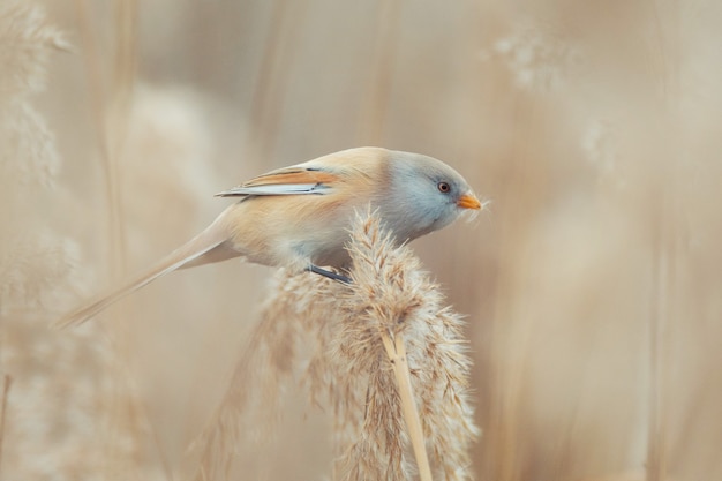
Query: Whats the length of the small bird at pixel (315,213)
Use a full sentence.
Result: The true length of the small bird at pixel (315,213), not its pixel size, is 15.0 centimeters.
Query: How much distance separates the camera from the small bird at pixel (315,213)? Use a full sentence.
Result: The distance between the lens and the small bird at pixel (315,213) is 42.4 centimeters.
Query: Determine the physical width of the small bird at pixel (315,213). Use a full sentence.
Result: The true width of the small bird at pixel (315,213) is 4.2 centimeters.
